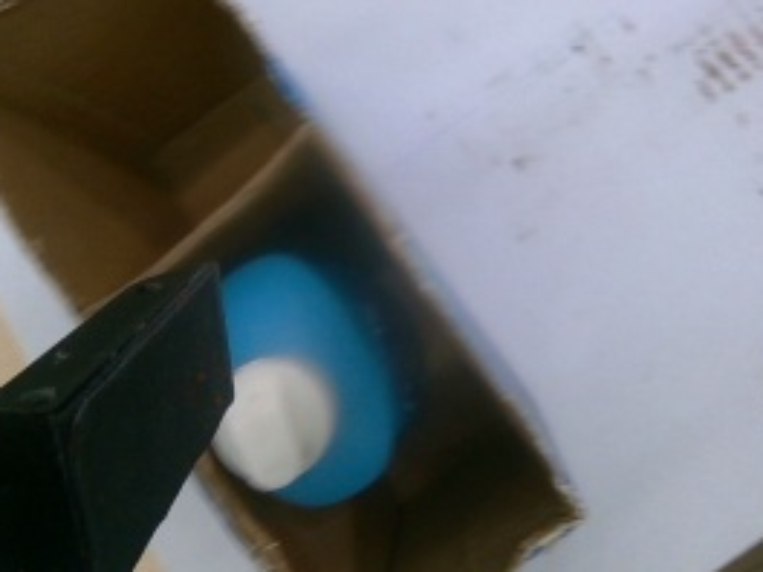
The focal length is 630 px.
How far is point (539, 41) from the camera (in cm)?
36.4
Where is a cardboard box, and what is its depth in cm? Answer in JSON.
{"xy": [143, 151], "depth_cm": 34.9}
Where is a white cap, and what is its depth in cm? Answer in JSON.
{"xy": [276, 429], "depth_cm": 16.1}
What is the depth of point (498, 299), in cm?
36.0
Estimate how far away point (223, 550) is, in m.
0.36
